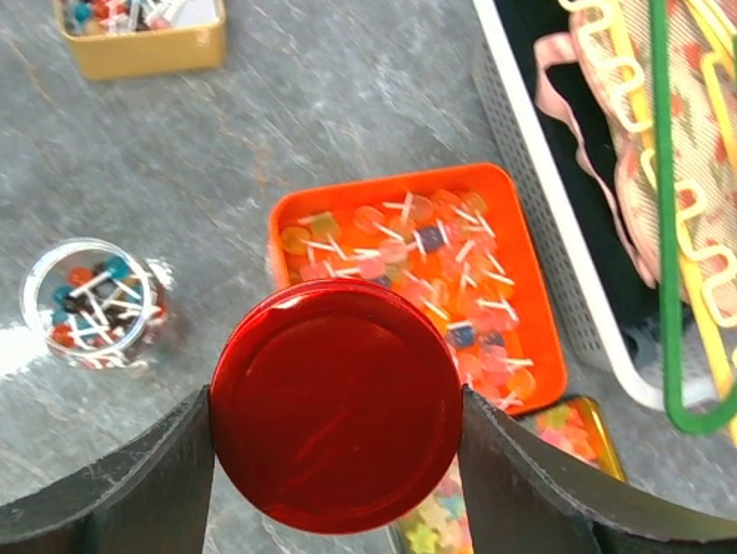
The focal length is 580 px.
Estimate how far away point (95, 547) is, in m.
0.07
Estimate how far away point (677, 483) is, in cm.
47.9
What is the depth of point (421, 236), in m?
0.46
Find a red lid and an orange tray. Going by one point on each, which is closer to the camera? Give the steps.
Red lid: at (338, 388), depth ≈ 13.9 cm
Orange tray: at (534, 336), depth ≈ 44.3 cm
Compare the depths: 13.9 < 44.3
Answer: red lid
